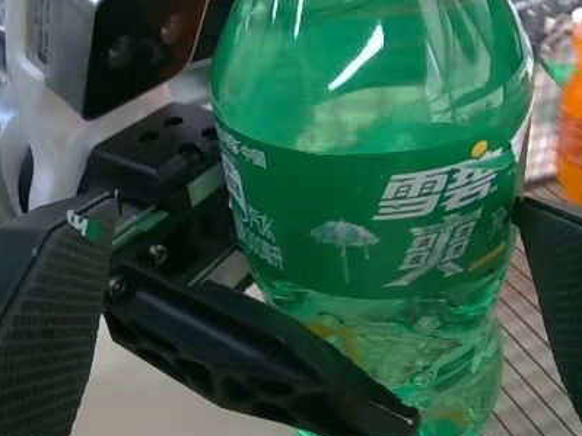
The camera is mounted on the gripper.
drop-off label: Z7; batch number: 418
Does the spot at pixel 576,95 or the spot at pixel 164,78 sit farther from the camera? The spot at pixel 576,95 lies farther out.
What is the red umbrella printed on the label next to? The umbrella isn't red; it's pale, and it's beside white Chinese characters.
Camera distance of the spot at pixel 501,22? The camera is 89 mm from the spot at pixel 501,22.
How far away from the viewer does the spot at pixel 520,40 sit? The camera is 93 mm from the spot at pixel 520,40.
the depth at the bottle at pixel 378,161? Approximately 86 mm.
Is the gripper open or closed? The gripper is open, with its fingers apart.
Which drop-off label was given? Z7
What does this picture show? A close-up view from a robotic gripper shows a green plastic drink bottle with Chinese writing on its label between black gripper fingers.
